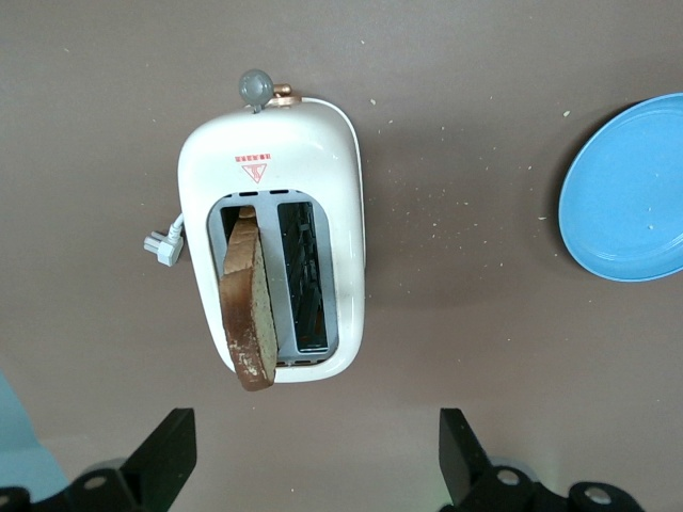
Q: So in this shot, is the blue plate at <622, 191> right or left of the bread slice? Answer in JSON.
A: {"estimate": "right"}
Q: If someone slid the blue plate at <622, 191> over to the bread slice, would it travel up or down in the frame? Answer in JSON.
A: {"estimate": "down"}
